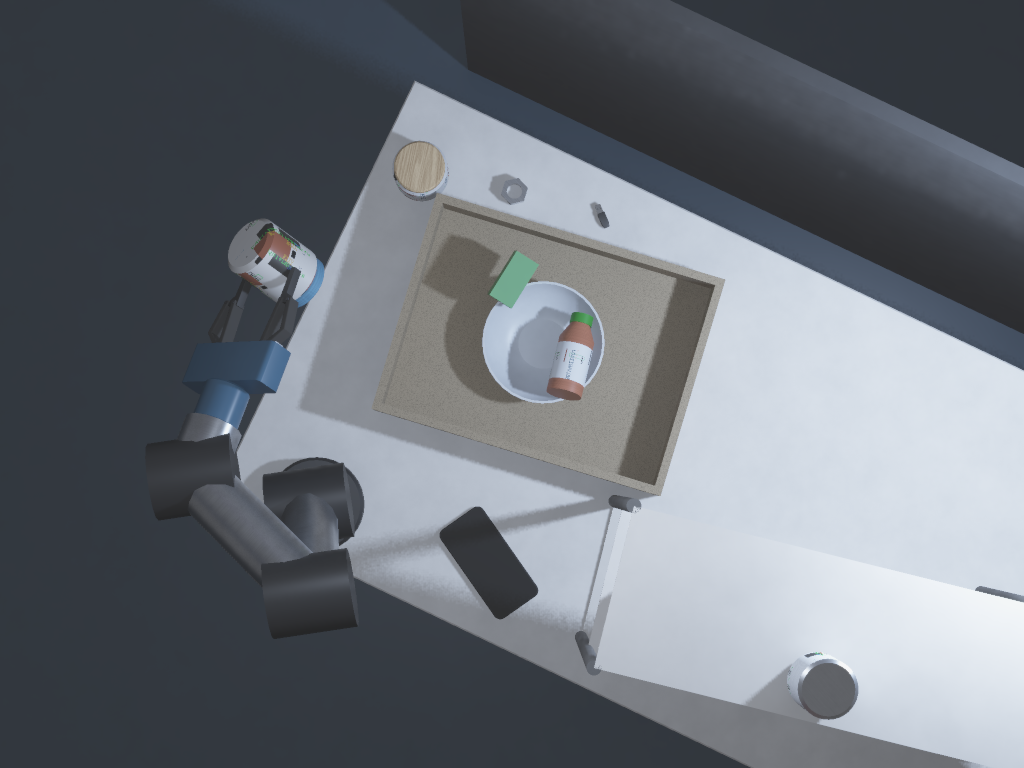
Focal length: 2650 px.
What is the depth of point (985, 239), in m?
3.701
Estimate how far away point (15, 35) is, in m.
4.452
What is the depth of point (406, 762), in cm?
440.9
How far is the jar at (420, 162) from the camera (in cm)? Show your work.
True span ≈ 7.8 cm
Edges: (420, 141), (420, 200)
Span in pixels = 200 − 141 = 59 px
Distance = focal length × true span / span in pixels = 2650 × 7.8 / 59 = 350.3 cm
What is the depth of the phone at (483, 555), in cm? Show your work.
True span ≈ 14.4 cm
Edges: (458, 519), (519, 607)
Span in pixels = √((519 − 458)² + (607 − 519)²) = 107 px
Distance = focal length × true span / span in pixels = 2650 × 14.4 / 107 = 356.6 cm
